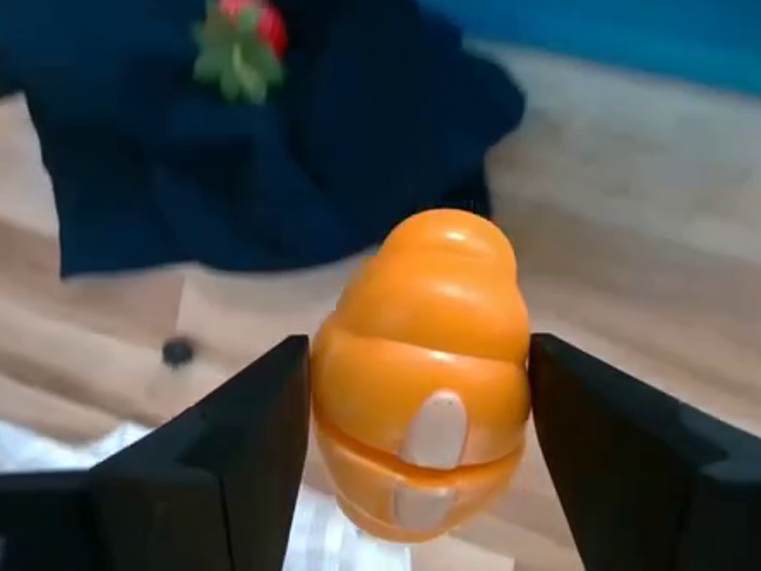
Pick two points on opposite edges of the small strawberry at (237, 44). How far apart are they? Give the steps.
Physical size ≈ 3.5 cm
Edge pixels: (197, 43), (284, 47)
Size in pixels = sqrt((284 - 197)^2 + (47 - 43)^2) = 87 px
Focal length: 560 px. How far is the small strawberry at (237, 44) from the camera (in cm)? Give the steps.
Distance = focal length * physical size / size in pixels = 560 * 3.5 / 87 = 22.5 cm
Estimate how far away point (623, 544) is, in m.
0.072
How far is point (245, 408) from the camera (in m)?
0.073
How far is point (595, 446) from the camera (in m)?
0.078
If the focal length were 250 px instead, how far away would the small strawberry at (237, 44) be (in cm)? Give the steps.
Distance = focal length * physical size / size in pixels = 250 * 3.5 / 87 = 10.1 cm
